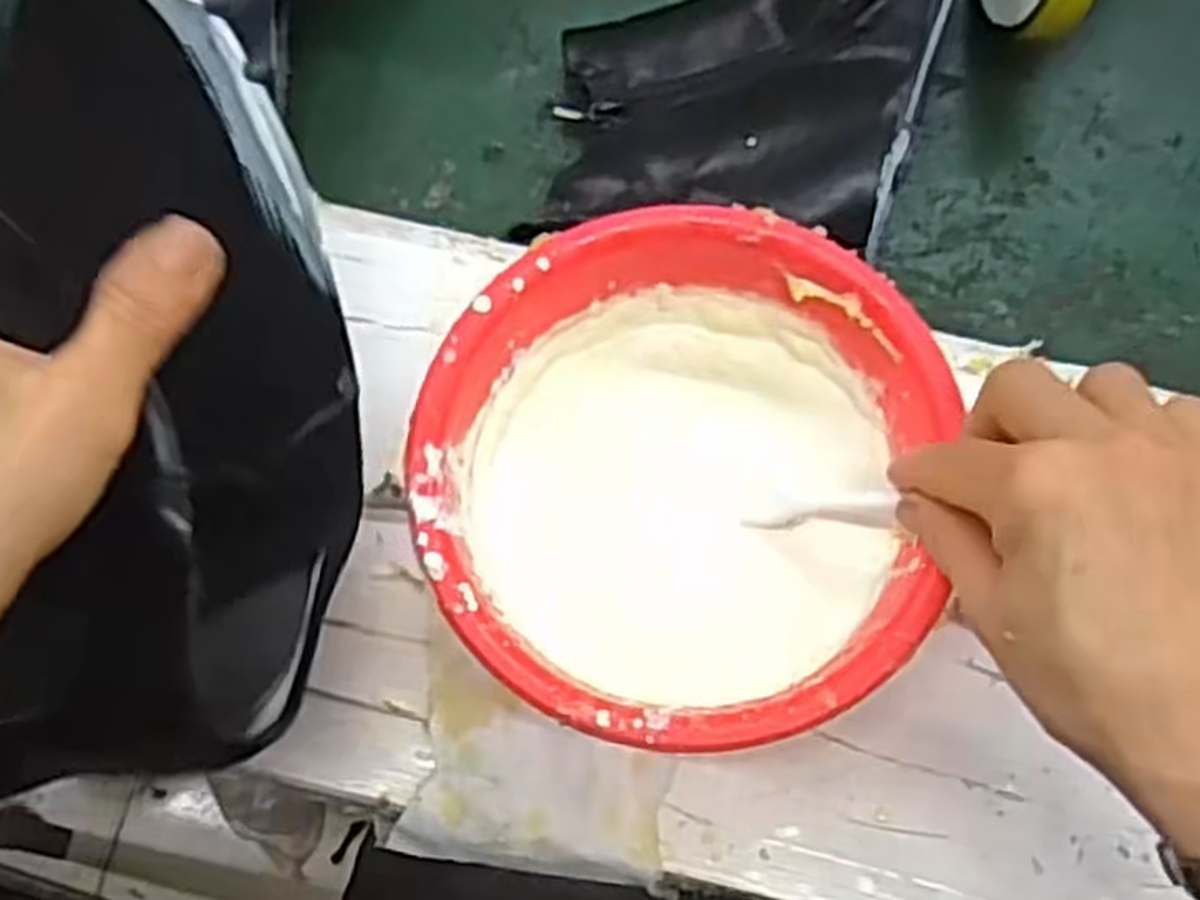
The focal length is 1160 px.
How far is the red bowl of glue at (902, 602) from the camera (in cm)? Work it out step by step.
Opposite edges: (407, 421), (965, 421)
Actual size: about 21.1 cm
Size in the image = 965 - 407 = 558 px
Distance from the camera = focal length * actual size / size in the image = 1160 * 21.1 / 558 = 43.9 cm
